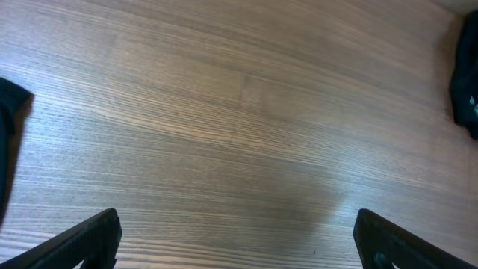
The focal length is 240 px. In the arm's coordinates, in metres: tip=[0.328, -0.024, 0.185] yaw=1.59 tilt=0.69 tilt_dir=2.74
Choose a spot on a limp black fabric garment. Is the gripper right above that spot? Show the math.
Limp black fabric garment: at (16, 96)
Spot straight below the gripper: (183, 189)
Error right in the image ≈ -0.163 m
Error up in the image ≈ 0.090 m
Image right, in the arm's axes = (cos(yaw), sin(yaw)) = (cos(1.59), sin(1.59)) = (-0.019, 1.000)
Image up, in the arm's axes = (-sin(yaw), cos(yaw)) = (-1.000, -0.019)
Move = error right × image right + error up × image up = -0.163 × (-0.019, 1.000) + 0.090 × (-1.000, -0.019) = (-0.087, -0.165) m
Goal = tip + move = (0.328, -0.024) + (-0.087, -0.165) = (0.241, -0.189) m
Length of the move = √((-0.087)² + (-0.165)²) = 0.187 m
Lined up (within 0.02 m)? 0.187 ≥ 0.02, so no
